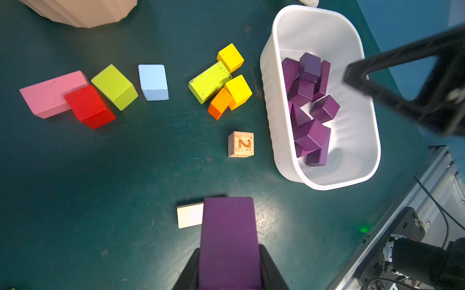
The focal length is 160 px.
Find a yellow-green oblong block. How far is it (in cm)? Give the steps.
Position in the image: (207, 83)
Edges: (193, 94), (227, 69)
Size in pixels = sqrt((227 - 193)**2 + (94 - 69)**2) = 42 px
True size ~ 6.2 cm
Distance from the camera = focal length * true size / size in pixels = 160 * 6.2 / 42 = 23.6 cm
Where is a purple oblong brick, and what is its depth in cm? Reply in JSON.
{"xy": [291, 65], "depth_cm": 26.3}
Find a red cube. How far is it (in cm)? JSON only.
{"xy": [92, 112], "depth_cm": 17.5}
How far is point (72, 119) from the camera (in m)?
0.19
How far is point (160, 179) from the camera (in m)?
0.22
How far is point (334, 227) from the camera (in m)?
0.29
